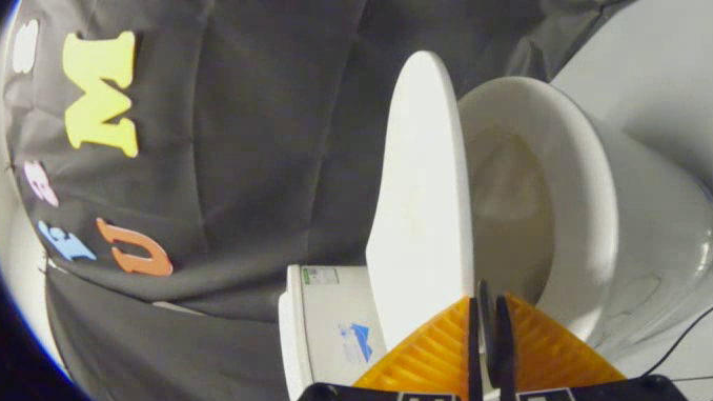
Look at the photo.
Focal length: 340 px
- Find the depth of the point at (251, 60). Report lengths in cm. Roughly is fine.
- The estimated depth of the point at (251, 60) from the camera is 81 cm.
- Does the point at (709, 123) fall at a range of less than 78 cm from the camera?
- yes
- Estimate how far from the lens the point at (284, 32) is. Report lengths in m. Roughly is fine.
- The estimated depth of the point at (284, 32) from the camera is 0.77 m.
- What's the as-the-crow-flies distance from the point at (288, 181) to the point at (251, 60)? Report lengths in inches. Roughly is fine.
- The point at (288, 181) and the point at (251, 60) are 17 in apart.
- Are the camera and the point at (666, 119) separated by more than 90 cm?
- no
